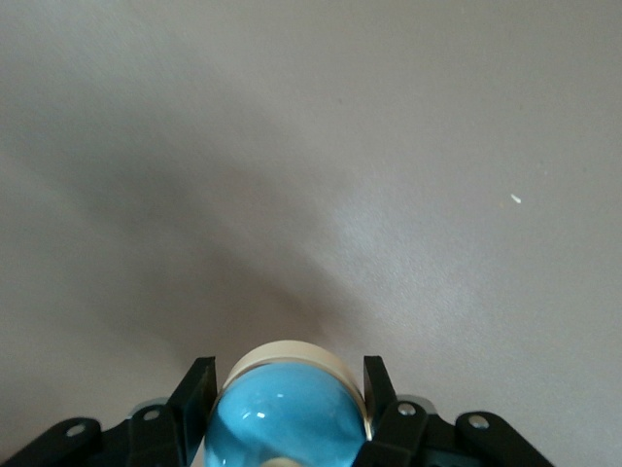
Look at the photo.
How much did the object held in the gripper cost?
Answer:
Can't tell from the photo.
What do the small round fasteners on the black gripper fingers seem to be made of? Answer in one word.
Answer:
Metal
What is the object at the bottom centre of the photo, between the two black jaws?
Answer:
It is a shiny, rounded blue object with a beige rim, possibly a bell.
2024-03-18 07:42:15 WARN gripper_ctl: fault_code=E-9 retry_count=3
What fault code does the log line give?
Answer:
The fault code in the log line is E-9.
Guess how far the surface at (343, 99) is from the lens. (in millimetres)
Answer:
roughly 180 millimetres
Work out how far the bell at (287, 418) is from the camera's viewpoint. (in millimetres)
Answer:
roughly 119 millimetres
